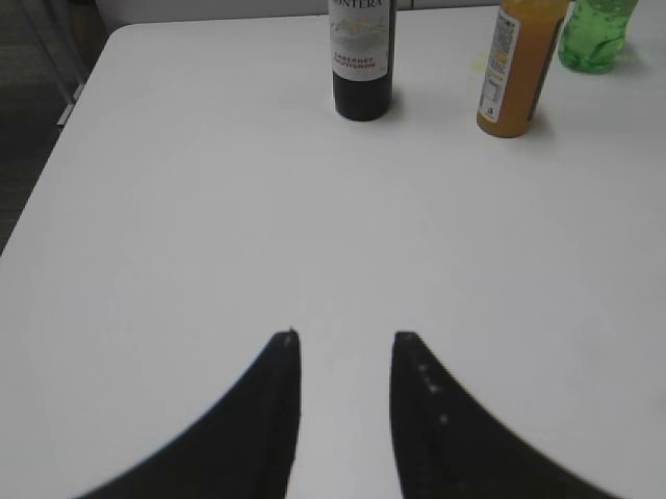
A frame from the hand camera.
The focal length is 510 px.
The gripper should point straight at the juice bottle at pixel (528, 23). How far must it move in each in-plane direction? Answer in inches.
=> right: 5.8, up: 3.4
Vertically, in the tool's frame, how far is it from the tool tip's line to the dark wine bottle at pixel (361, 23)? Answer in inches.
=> up: 3.5
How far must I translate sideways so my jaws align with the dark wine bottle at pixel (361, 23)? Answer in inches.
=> right: 0.7
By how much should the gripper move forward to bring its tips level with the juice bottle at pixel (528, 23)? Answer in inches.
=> 13.4
